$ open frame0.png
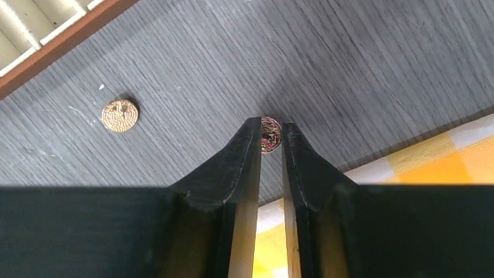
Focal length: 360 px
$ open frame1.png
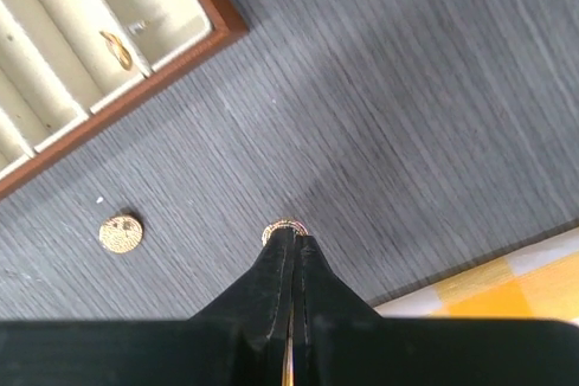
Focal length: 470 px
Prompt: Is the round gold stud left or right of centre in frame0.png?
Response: Left.

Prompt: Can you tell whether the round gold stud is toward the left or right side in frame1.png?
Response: Left.

